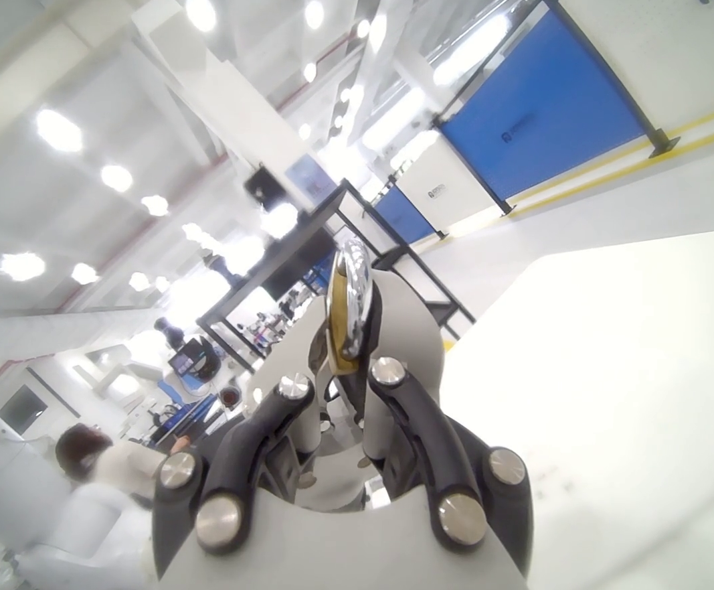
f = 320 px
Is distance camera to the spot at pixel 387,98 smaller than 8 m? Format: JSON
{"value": true}

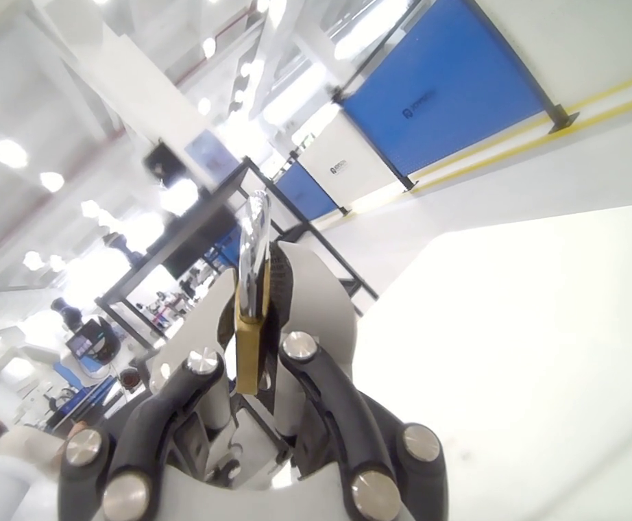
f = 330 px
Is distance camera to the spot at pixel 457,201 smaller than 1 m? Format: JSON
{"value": false}

